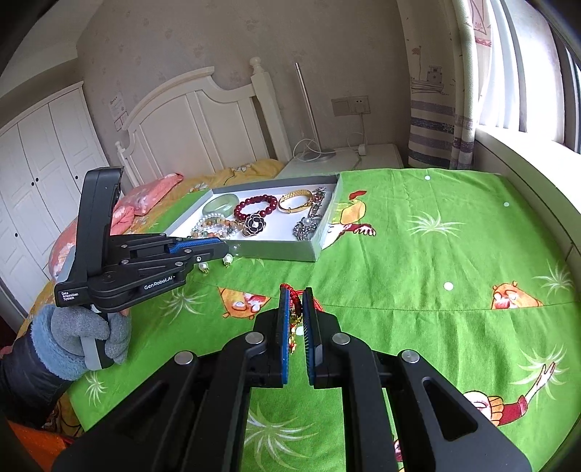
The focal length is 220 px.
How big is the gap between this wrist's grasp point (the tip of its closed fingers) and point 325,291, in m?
0.10

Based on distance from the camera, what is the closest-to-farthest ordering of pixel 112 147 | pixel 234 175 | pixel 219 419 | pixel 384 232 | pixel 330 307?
pixel 219 419, pixel 330 307, pixel 384 232, pixel 234 175, pixel 112 147

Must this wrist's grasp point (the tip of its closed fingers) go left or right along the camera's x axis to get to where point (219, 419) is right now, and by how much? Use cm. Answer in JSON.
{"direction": "left", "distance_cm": 2.0}

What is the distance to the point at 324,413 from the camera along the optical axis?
127 millimetres

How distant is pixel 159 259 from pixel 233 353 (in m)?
0.14

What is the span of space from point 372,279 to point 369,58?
39.75 inches

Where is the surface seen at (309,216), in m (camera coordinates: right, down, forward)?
(0.025, -0.035, 0.326)

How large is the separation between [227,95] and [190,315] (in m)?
1.15

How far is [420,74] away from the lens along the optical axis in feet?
1.57

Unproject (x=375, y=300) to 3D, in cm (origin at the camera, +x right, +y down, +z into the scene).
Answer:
(7.7, 5.5, 19.3)

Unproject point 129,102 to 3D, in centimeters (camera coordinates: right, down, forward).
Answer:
(-128.7, -108.7, 116.4)

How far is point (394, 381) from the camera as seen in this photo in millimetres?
62

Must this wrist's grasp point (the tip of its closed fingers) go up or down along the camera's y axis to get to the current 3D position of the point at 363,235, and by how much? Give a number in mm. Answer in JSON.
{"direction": "up", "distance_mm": 43}

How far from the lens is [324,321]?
9.3 centimetres

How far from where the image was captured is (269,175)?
100.0cm

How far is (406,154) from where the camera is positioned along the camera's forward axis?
93.8cm

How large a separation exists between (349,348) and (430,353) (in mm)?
120

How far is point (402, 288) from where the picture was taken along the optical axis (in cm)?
19.2

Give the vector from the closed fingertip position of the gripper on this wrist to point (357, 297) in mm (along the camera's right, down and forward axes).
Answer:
(61, 18, 72)

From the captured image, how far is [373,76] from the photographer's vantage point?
0.76 m

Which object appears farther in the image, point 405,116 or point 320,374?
point 405,116

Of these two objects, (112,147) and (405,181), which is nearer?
(405,181)

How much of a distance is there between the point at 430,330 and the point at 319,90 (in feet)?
3.52

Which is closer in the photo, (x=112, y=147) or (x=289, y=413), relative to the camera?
(x=289, y=413)

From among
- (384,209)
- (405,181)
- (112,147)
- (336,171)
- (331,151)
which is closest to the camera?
(384,209)

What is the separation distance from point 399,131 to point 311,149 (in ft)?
1.44

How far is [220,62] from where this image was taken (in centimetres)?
87.9
